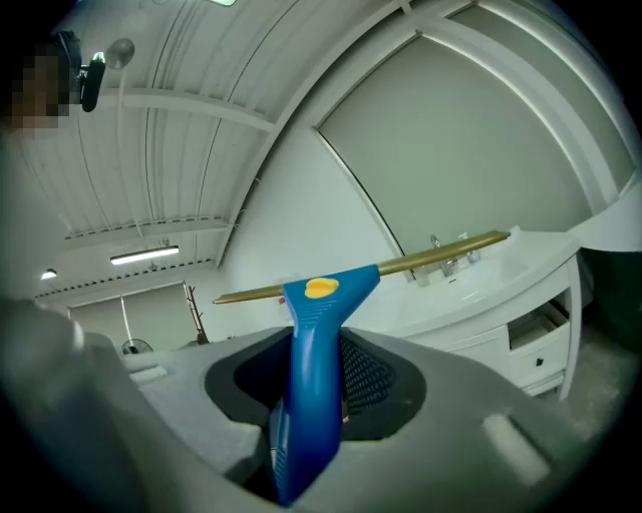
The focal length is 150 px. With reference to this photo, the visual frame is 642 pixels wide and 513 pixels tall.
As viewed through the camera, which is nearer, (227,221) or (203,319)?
(227,221)

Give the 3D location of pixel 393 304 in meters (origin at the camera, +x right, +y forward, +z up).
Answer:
(0.482, 0.920, -0.319)

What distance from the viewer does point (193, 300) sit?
153.8 cm

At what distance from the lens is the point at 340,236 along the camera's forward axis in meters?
1.235

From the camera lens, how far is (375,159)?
1.054 metres

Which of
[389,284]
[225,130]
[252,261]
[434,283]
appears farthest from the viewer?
[252,261]

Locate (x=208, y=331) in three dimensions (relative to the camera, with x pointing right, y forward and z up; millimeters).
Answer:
(-2659, 2881, -1781)

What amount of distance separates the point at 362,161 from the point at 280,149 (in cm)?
99.3

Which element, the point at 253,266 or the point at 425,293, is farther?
the point at 253,266

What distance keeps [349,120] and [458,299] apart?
1590mm

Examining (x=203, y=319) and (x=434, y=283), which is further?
(x=203, y=319)

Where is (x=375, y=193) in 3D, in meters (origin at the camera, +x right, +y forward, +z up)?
(0.437, 1.118, 0.495)

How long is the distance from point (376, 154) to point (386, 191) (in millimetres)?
322

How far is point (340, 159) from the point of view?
3.965ft

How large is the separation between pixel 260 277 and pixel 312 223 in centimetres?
136.4

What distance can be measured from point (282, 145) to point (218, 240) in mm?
2395

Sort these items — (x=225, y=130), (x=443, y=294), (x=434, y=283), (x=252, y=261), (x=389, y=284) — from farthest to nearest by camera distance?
(x=252, y=261)
(x=225, y=130)
(x=389, y=284)
(x=434, y=283)
(x=443, y=294)

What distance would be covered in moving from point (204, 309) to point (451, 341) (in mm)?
4348

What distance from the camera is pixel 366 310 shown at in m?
1.160

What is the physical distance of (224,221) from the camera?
238.8 centimetres

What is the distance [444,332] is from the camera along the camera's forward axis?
18.92 inches

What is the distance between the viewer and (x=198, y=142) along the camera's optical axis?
3.676 ft

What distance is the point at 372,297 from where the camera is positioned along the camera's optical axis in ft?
3.678
